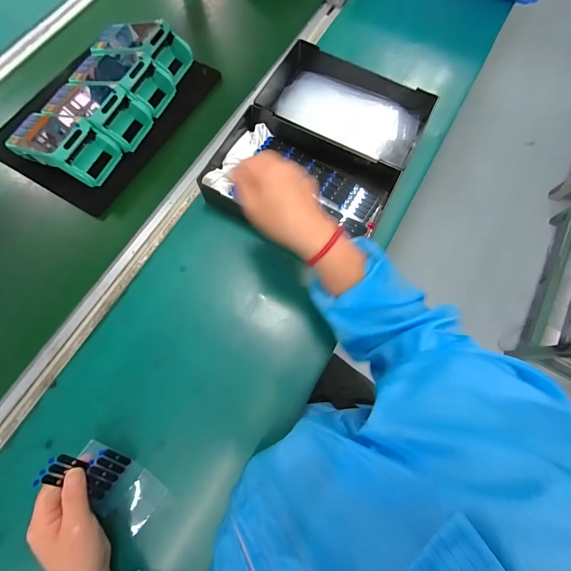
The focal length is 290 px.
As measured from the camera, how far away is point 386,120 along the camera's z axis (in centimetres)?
49.9

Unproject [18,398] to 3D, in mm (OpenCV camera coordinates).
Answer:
(-341, 144, 376)

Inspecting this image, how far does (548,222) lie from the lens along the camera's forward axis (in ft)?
4.219

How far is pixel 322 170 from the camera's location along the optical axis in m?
0.466

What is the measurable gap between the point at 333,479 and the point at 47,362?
395mm

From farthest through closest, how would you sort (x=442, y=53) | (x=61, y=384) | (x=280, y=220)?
(x=442, y=53) > (x=61, y=384) > (x=280, y=220)

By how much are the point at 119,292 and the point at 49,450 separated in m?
0.209

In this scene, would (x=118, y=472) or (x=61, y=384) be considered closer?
(x=118, y=472)

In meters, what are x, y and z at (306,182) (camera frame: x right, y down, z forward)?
(0.021, -0.103, 0.297)

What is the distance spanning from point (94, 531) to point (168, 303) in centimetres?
25.8

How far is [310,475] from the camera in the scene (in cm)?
23.9

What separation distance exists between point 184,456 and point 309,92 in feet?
1.978

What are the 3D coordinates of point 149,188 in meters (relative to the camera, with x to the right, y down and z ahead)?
(-0.225, -0.161, 0.488)

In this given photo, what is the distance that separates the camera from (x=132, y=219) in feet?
1.588

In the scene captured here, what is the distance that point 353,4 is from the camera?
0.625 m

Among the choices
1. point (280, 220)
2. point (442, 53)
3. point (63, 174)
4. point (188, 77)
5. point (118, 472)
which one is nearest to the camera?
point (280, 220)

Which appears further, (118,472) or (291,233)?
(118,472)

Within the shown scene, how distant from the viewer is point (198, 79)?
1.748 feet

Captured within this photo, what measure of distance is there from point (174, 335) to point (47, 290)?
13.30 inches

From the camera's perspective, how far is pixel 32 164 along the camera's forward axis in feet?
1.519

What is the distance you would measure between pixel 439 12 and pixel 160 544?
1.067 meters

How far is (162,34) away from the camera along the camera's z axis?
501mm
